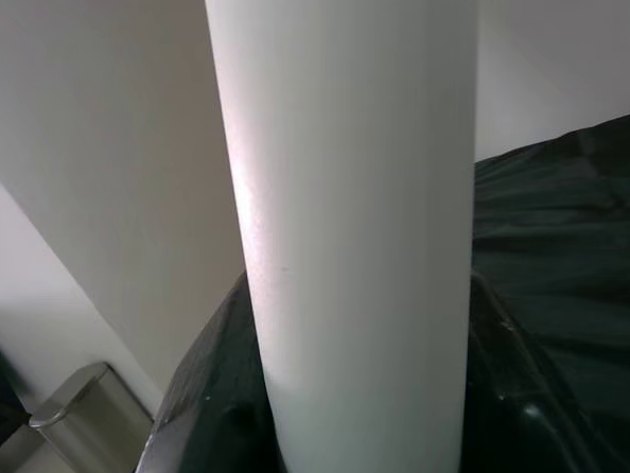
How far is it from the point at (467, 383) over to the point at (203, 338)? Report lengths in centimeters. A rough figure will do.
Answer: 4cm.
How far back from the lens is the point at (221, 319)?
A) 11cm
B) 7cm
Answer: B)
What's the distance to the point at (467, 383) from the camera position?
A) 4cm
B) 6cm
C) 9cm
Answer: B)
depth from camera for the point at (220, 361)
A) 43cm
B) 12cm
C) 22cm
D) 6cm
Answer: D)
